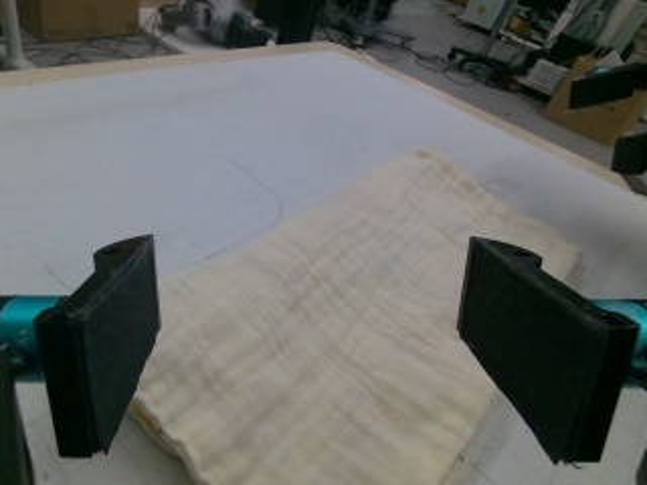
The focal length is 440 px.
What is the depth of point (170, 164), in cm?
29.1
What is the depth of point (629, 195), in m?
0.42
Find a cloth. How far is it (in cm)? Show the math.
Position in the image: (344, 334)
Opposite edges: (219, 259), (481, 415)
Apparent size = √((481 − 219)² + (415 − 259)²) = 305 px
Physical size ≈ 13.7 cm
Depth = focal length × physical size / apparent size = 440 × 13.7 / 305 = 19.8 cm
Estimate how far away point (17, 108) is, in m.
0.31
